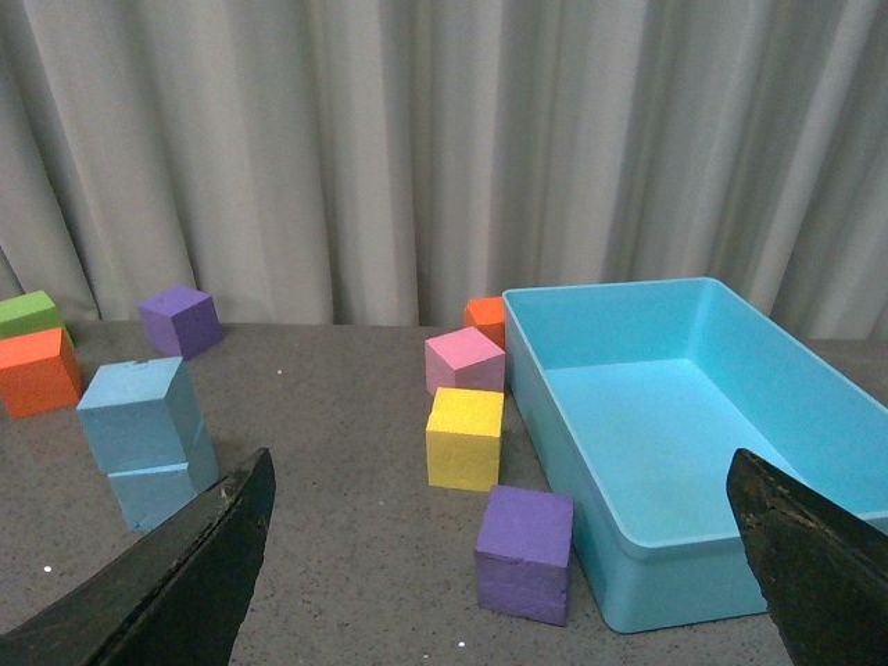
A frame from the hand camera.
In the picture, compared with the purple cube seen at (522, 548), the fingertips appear higher.
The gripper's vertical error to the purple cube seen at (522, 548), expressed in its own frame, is 0.213 m down.
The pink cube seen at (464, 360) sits 0.423 m from the gripper's fingertips.
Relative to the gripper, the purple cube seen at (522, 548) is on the right.
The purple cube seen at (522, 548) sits 0.340 m from the camera.
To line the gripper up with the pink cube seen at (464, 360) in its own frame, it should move 0.009 m right and 0.209 m down.
